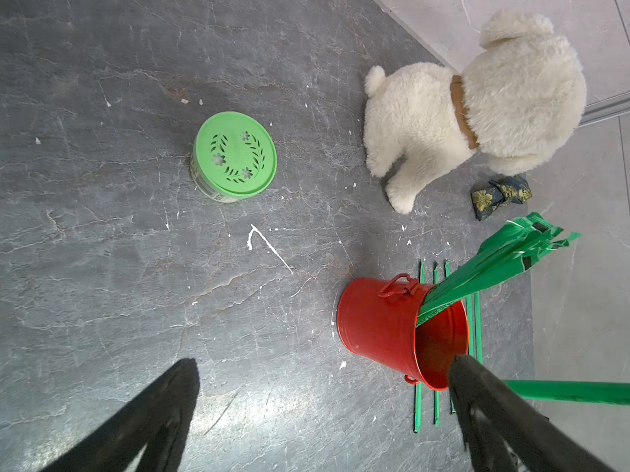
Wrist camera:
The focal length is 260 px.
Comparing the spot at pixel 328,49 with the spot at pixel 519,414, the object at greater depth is the spot at pixel 328,49.
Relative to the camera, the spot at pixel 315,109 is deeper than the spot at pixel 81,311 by 12 cm.
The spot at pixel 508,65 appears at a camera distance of 25 cm.
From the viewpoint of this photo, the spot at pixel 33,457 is 19 cm away.
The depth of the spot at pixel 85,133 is 21 cm.
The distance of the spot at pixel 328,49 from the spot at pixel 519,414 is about 39 cm.
